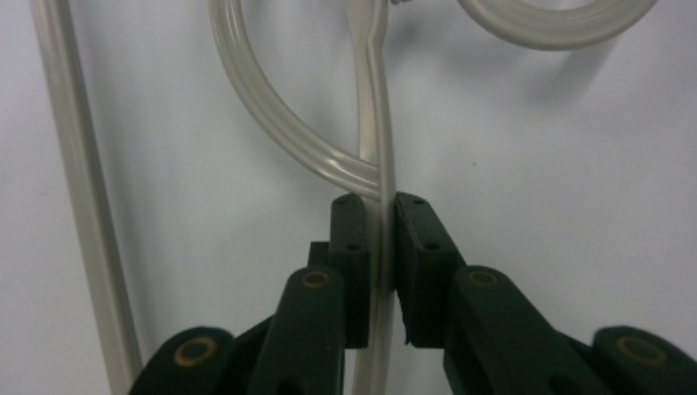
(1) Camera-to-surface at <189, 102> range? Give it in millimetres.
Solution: 129
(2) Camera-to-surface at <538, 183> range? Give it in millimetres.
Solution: 129
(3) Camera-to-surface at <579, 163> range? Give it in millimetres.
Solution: 130
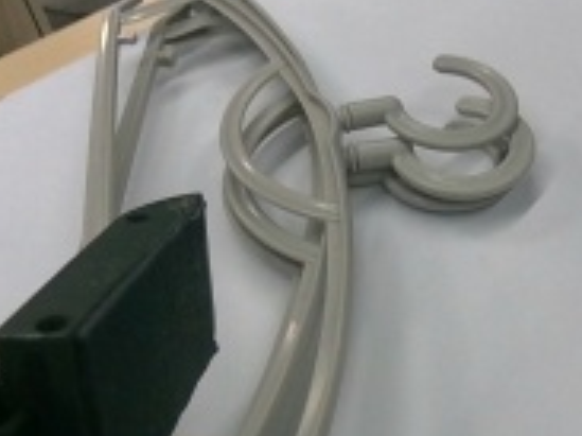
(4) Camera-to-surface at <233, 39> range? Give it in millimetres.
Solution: 448
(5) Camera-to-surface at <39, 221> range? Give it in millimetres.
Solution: 346
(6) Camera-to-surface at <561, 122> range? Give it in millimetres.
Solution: 330
